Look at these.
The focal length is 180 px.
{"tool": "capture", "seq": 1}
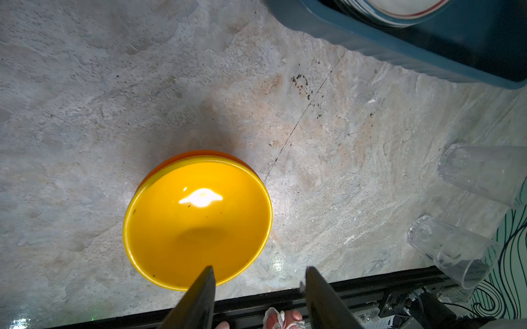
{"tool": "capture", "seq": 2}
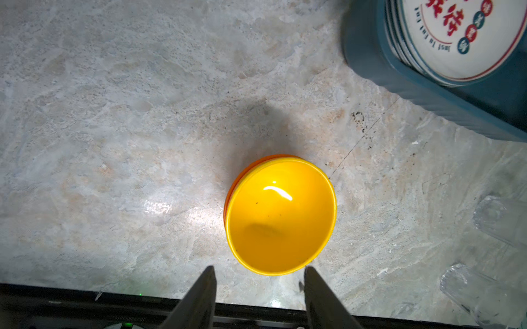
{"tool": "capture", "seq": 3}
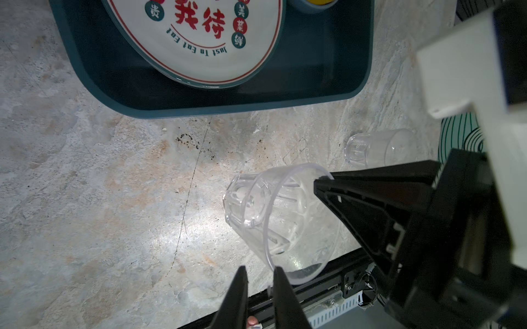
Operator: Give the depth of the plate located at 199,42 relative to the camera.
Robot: 221 millimeters.
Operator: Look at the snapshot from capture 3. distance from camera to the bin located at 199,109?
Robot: 194 millimeters.
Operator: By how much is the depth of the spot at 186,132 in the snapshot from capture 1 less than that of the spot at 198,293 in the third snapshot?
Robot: 122 millimeters.
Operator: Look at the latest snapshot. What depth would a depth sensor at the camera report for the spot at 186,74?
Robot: 209 millimeters.
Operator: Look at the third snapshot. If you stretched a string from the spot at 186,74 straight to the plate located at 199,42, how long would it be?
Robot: 45 millimeters.
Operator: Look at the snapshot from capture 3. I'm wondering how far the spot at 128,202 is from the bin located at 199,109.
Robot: 160 millimeters.
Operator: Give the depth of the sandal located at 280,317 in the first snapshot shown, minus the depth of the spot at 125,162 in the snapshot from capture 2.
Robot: 80 millimeters.
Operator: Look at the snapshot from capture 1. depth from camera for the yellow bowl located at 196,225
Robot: 193 millimeters.
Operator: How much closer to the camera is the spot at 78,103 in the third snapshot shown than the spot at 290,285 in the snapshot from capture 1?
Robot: 87 millimeters.
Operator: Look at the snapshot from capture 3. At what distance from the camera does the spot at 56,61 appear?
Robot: 199 millimeters.
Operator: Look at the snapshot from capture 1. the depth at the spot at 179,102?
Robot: 176 millimeters.
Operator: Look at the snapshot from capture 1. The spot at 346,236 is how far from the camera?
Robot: 306 millimeters.
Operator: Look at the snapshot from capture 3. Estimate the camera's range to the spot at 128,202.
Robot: 247 millimeters.
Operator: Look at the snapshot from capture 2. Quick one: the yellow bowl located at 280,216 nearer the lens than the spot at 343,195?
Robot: Yes.
